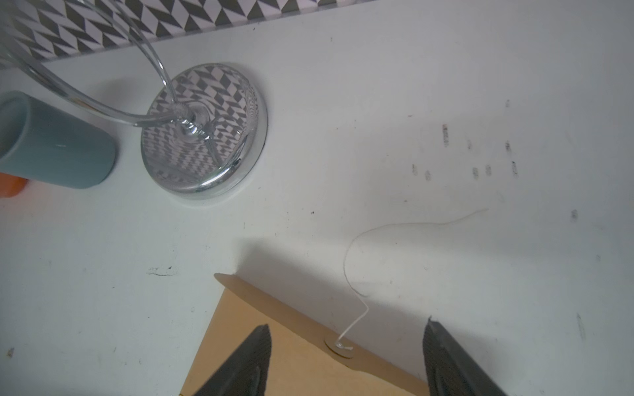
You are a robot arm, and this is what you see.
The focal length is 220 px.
Tell me which way, left or right, the TCP should go for the grey-blue cup.
left
What's the vertical misalignment between the gripper heading and the grey-blue cup, seen in the wrist cam? (Unit: millimeters) Roughly is fine. Leave out the unit. Use signs: + is down.
-40
